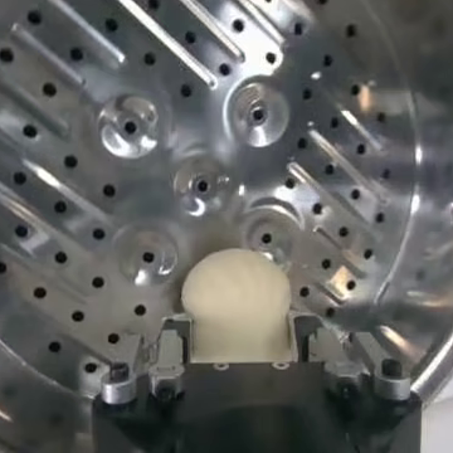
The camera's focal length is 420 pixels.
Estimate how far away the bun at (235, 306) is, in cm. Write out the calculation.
Actual size ≈ 6.0 cm
Endpoints: (185, 311), (291, 302)
Size in the image = √((291 - 185)² + (311 - 302)²) = 106 px
Distance = focal length · actual size / size in the image = 420 · 6.0 / 106 = 23.8 cm
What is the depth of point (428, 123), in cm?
24.9
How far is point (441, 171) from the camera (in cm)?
24.7
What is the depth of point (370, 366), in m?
0.161
